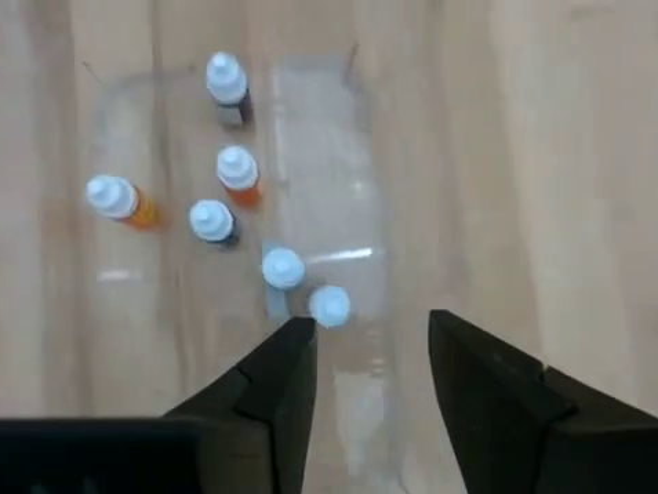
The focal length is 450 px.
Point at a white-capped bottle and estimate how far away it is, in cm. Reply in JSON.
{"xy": [213, 221], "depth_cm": 18.7}
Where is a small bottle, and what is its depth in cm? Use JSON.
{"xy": [117, 200], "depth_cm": 18.8}
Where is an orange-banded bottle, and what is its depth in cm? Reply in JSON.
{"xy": [235, 163], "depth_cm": 18.8}
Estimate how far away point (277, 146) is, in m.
0.238
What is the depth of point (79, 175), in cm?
22.9
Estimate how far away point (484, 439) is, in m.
0.075
